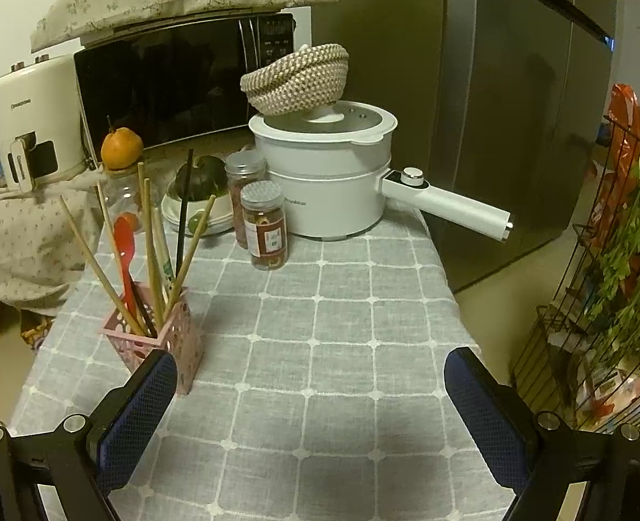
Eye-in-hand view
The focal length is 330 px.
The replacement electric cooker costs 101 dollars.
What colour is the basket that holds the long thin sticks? The basket is pink.
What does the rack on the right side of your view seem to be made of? Dark metal wire
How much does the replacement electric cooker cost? It costs 101 dollars.
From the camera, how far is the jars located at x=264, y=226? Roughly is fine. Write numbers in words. four hundred thirty-nine millimetres
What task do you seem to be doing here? I seem to be handling kitchen items on a cloth-covered table, though my gripper is open and empty right now.
